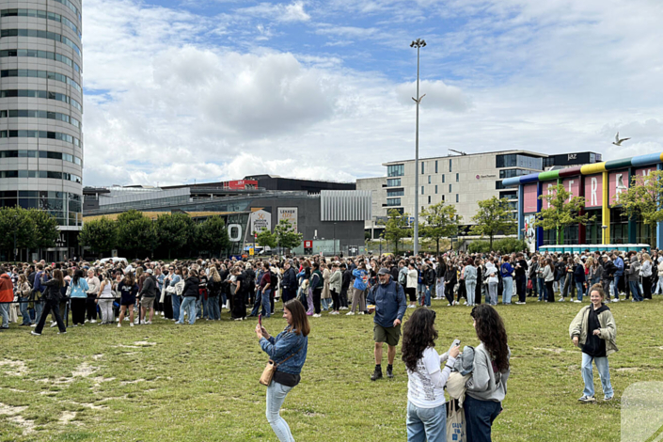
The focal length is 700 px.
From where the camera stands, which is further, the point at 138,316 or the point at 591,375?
the point at 138,316

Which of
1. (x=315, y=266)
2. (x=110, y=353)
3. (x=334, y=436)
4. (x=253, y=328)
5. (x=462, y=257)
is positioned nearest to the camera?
(x=334, y=436)

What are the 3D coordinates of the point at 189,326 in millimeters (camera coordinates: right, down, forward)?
(-4022, 3003, 19974)

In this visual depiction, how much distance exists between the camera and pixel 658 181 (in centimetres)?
5383

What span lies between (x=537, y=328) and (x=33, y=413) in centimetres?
1204

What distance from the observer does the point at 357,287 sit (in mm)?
22444

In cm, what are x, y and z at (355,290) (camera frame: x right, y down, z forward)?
(77, 224, 2257)

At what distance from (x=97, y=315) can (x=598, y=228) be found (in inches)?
2190

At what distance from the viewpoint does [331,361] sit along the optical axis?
13.0 m

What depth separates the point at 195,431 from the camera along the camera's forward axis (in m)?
8.25

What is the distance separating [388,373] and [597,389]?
10.7 feet

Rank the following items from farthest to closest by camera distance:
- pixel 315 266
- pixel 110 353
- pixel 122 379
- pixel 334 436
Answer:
1. pixel 315 266
2. pixel 110 353
3. pixel 122 379
4. pixel 334 436

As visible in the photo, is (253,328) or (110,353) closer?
(110,353)

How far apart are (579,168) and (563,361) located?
58989mm

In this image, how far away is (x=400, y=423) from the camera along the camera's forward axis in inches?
334

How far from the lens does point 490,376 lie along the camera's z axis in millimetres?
5583

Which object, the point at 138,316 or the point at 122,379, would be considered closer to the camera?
the point at 122,379

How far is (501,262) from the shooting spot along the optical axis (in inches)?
972

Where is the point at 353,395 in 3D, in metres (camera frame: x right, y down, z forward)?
(0.32, 2.52, 10.08)

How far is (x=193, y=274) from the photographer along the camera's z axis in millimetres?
21609

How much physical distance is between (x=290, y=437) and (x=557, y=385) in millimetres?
5102

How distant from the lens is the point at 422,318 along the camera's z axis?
19.0 ft

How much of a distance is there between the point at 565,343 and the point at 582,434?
7.29 m
